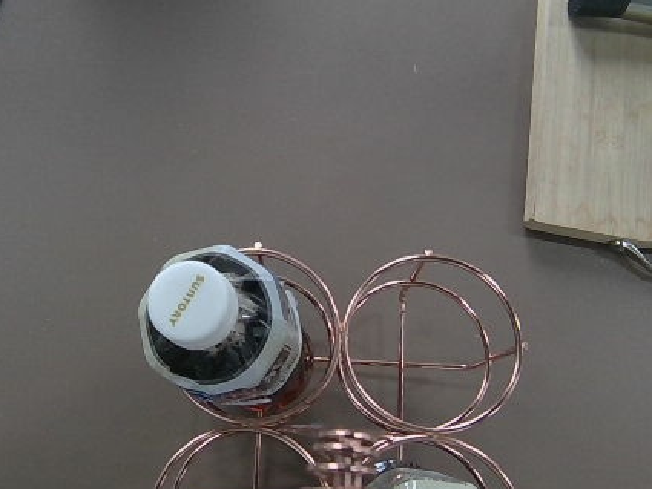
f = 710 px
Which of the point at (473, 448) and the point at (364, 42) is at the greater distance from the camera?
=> The point at (364, 42).
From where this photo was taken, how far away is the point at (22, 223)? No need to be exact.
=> Around 469 millimetres.
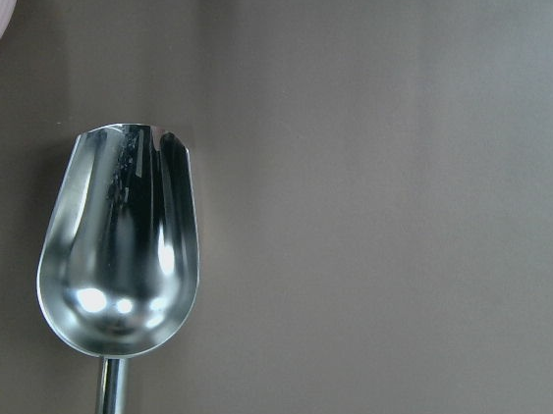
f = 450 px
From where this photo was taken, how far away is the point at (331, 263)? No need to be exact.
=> Around 335 millimetres.
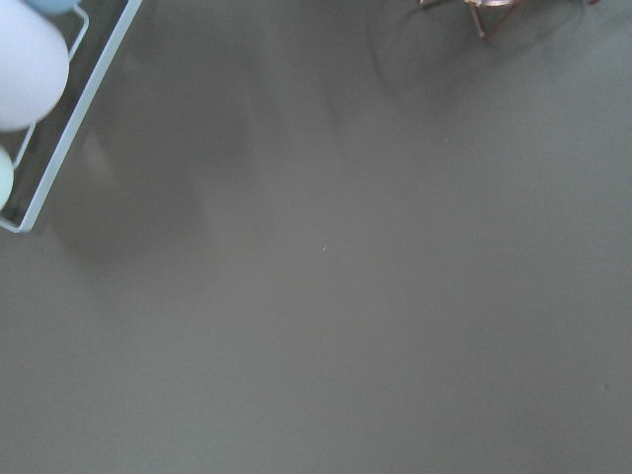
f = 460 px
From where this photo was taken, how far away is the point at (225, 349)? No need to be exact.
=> Around 354 millimetres.
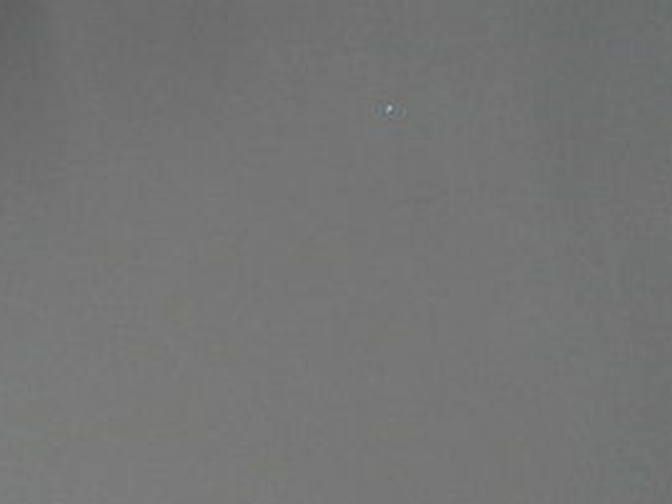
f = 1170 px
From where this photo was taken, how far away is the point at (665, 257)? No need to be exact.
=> Around 323 millimetres.
